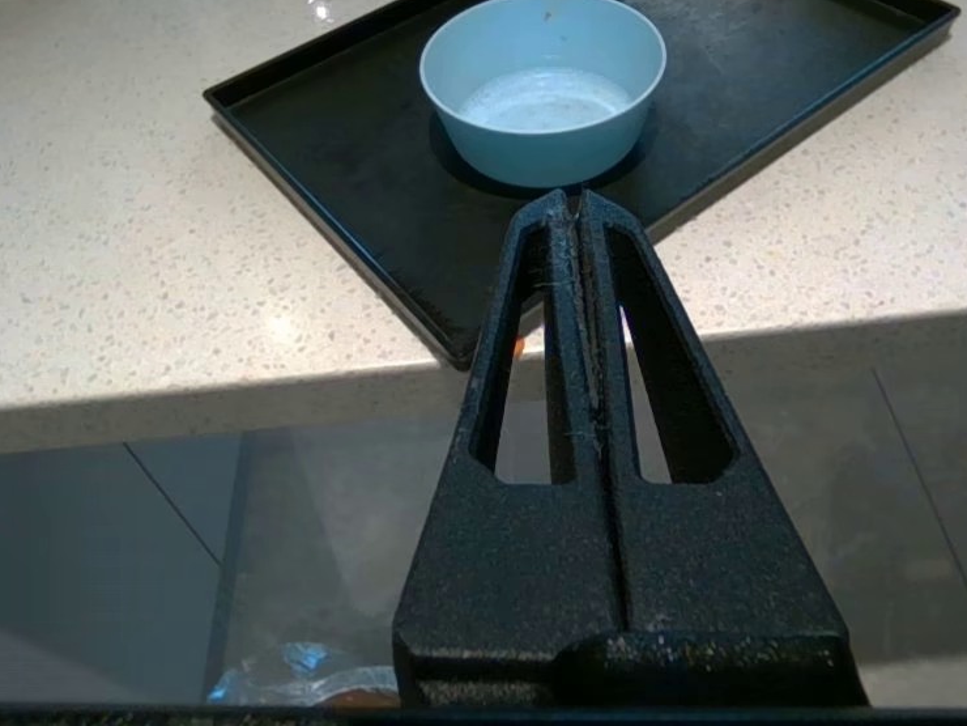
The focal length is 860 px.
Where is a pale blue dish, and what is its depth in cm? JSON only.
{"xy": [542, 63], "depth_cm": 46.5}
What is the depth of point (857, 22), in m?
0.48
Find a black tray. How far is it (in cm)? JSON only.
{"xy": [792, 30], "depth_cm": 48.2}
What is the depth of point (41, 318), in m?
0.38
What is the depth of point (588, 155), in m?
0.39
